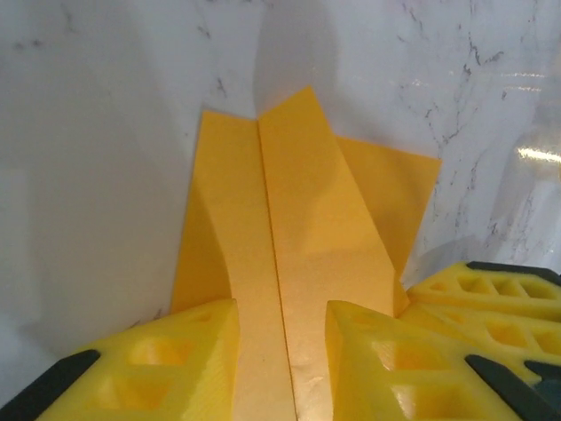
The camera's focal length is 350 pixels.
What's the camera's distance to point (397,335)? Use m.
0.071 meters
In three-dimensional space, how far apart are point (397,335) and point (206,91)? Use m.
0.062 meters
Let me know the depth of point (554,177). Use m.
0.248 meters
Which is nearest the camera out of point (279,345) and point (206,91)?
Point (206,91)
